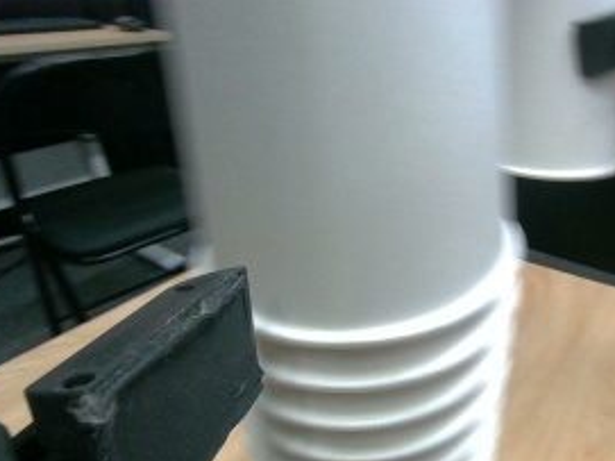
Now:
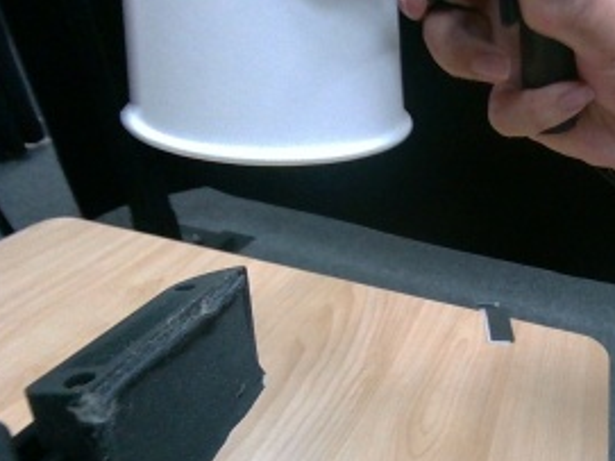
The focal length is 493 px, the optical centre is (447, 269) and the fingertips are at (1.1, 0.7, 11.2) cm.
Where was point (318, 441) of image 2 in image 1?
[538, 372]
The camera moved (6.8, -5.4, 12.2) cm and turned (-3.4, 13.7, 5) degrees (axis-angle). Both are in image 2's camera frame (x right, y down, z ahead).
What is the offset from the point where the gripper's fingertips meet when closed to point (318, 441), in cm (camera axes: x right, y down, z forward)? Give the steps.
Same point in image 1: (538, 372)
Lens distortion: small
With the camera's turn undone = (538, 372) rotated by (3.4, -13.7, -5) degrees = (426, 337)
Disparity in x = 426 - 318 = 108 px
Pixels from centre = 426 - 447 = -21 px
Depth = (focal length × move right - pixels from centre × move ahead) / disparity = (493 × 6.8 - (-21) × 12.2) / 108 = (3352.4 - (-256.2)) / 108 = 3608.6 / 108 = 33.4 cm
Right of the camera = (x - centre x) × depth / focal length = (318 - 447) × 33.4 / 493 = -8.7 cm
Down from the camera = (y - centre y) × depth / focal length = (441 - 269) × 33.4 / 493 = 11.7 cm
From the fingertips = (right, down, depth) - fingertips = (-8.7, 11.7, 33.4) - (1.1, 0.7, 11.2) = (-9.8, 11.0, 22.2) cm
Between the fingers? no
